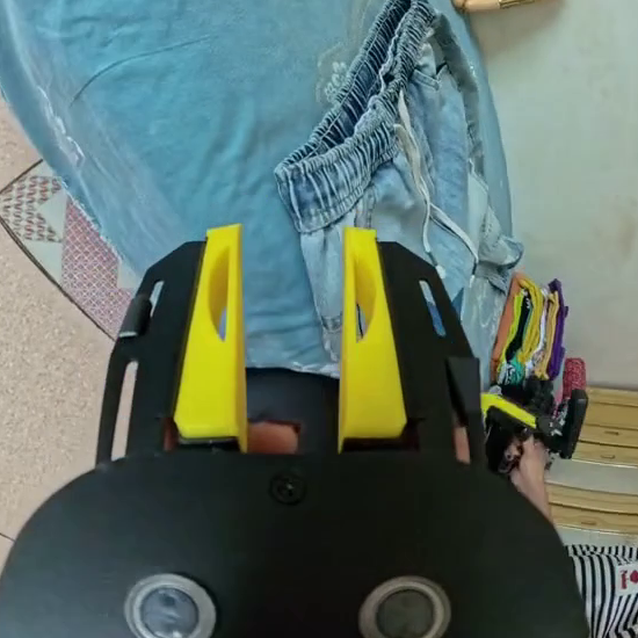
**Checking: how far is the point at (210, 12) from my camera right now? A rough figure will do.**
0.14 meters.

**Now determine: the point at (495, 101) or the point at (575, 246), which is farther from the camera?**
The point at (575, 246).

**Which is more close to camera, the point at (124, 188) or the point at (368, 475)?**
The point at (368, 475).

